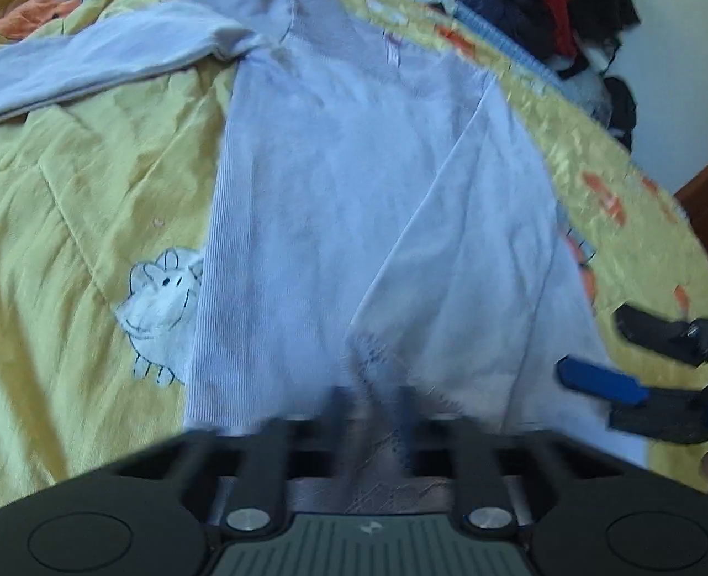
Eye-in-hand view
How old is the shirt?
Can't tell from the photo.
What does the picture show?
A pale long-sleeved top lies spread on a yellow bedspread printed with cartoon animals, with a dark gripper in the foreground and a pile of dark clothes behind.
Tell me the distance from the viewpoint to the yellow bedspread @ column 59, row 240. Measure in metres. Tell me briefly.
The camera is 0.140 m from the yellow bedspread @ column 59, row 240.
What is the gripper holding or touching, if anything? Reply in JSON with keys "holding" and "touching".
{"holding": null, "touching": "can't tell"}
